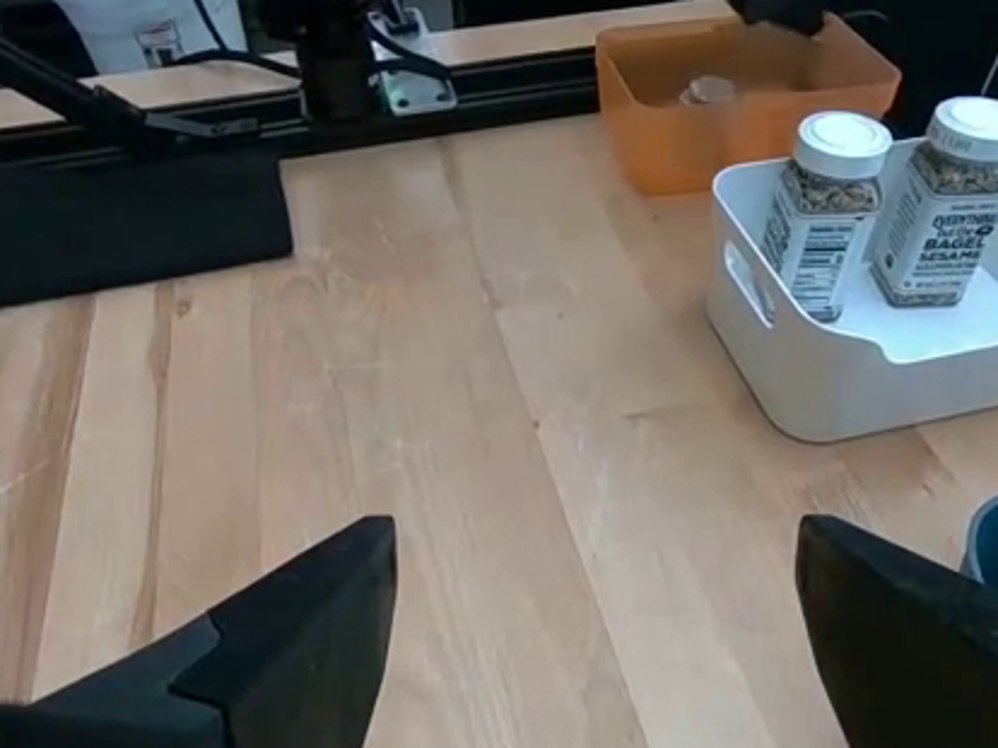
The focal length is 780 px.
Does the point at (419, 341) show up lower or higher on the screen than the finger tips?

Higher

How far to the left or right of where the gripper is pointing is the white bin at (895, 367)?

Right by 6.2 in

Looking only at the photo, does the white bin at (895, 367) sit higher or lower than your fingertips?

Higher

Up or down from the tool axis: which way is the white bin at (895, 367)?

Down

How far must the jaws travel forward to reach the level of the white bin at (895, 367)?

9.5 in

